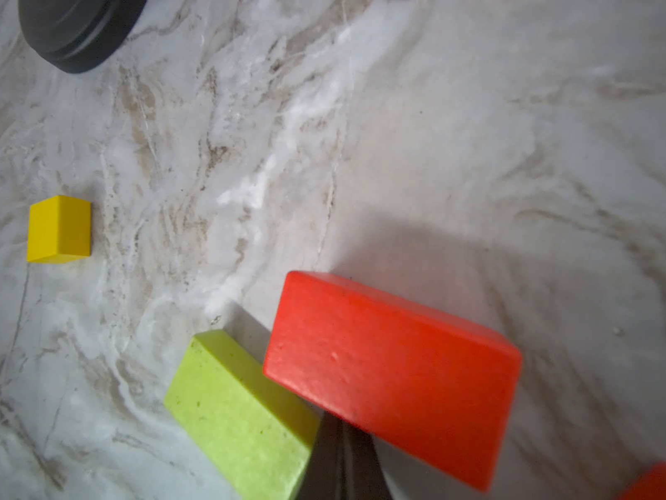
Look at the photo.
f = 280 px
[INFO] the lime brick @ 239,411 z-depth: 9.7 cm
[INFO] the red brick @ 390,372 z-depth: 6.7 cm
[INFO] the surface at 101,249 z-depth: 16.0 cm
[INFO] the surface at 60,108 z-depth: 19.1 cm
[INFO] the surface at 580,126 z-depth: 8.0 cm
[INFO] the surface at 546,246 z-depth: 8.1 cm
